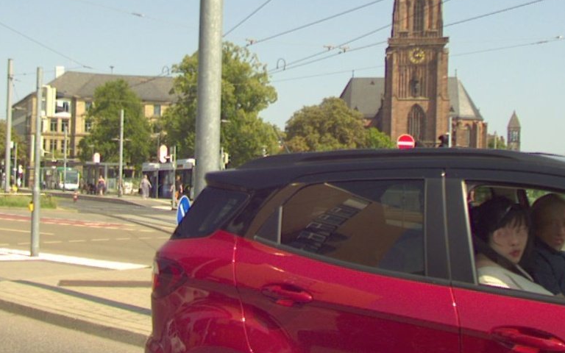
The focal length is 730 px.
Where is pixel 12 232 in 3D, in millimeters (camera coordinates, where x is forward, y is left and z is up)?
(20028, 7655, -1561)

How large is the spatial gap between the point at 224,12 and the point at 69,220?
21.7 meters

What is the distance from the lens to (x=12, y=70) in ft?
115

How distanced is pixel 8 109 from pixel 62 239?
18.9 meters

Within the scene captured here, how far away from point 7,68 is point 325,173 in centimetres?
3485

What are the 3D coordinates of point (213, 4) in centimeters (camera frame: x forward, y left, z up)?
(666, 63, 153)

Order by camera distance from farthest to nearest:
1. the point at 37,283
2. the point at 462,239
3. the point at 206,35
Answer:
the point at 37,283, the point at 206,35, the point at 462,239

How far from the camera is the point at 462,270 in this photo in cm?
388

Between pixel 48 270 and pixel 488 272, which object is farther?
pixel 48 270

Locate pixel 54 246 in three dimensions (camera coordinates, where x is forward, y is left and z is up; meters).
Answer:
(16.32, 5.25, -1.58)

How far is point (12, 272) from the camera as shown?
1089cm

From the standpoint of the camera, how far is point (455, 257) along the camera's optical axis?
3862 mm

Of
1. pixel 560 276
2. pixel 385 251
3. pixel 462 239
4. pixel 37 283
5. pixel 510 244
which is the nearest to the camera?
pixel 385 251

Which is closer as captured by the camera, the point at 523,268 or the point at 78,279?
the point at 523,268

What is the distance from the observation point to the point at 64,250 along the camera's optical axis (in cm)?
1558

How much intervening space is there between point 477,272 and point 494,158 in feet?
2.15

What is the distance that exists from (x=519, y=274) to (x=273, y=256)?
130 centimetres

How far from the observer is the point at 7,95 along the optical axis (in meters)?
34.9

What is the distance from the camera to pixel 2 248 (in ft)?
50.8

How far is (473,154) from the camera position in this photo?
356 cm

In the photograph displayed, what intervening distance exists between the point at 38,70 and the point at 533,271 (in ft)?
36.3

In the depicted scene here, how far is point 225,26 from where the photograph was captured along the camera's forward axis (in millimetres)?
6750

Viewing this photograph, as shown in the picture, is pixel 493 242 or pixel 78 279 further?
pixel 78 279
